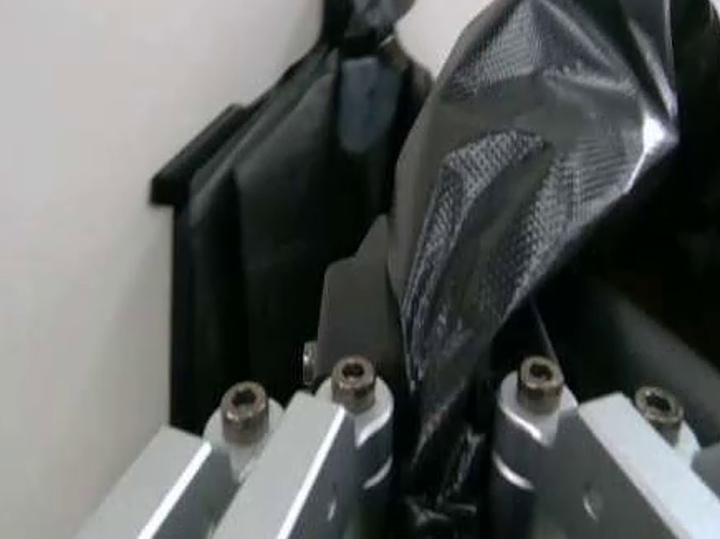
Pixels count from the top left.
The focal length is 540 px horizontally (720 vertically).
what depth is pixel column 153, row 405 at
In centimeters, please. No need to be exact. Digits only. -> 41
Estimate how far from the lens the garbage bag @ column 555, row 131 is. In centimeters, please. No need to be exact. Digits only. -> 10
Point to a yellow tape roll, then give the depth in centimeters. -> not in view
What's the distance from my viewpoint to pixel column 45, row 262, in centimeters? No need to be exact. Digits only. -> 36
